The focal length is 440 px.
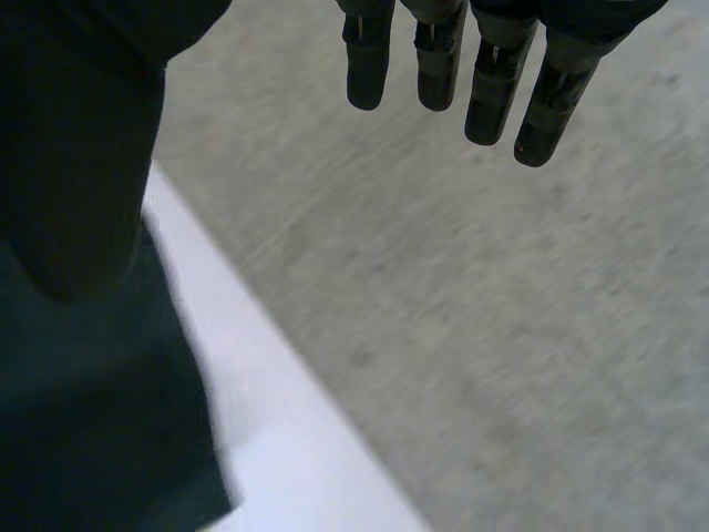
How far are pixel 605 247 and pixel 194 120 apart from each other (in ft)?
1.94

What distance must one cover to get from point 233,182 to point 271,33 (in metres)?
0.22

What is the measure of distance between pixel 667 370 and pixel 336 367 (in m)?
0.40

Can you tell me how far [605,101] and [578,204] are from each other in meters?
0.13

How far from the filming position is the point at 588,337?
1.715ft

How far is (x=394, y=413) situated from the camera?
580mm

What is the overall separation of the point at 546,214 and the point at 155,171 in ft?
1.82

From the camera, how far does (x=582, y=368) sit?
0.52 meters

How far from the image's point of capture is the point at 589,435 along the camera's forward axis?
1.711ft

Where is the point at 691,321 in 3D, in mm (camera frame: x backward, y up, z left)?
(-496, -68, -392)

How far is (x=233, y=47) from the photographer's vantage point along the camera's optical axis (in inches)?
25.18

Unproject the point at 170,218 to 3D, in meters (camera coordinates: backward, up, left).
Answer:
(-0.600, 0.060, 0.249)

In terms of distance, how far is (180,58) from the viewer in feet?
2.17

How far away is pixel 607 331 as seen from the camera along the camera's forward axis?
518 millimetres

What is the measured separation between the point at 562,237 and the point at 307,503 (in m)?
0.41

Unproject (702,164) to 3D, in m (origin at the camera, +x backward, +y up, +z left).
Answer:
(-0.494, 0.112, -0.403)

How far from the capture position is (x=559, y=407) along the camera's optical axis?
530 millimetres

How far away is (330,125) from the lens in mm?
603
